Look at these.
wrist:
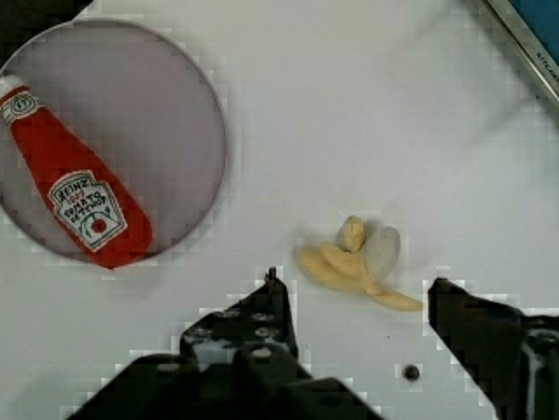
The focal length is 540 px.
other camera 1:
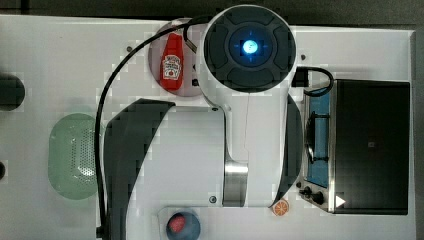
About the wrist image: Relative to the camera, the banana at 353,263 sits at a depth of fifty-four centimetres.
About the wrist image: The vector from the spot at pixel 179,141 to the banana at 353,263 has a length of twenty-one centimetres.
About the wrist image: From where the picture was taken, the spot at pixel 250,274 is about fifty-four centimetres away.
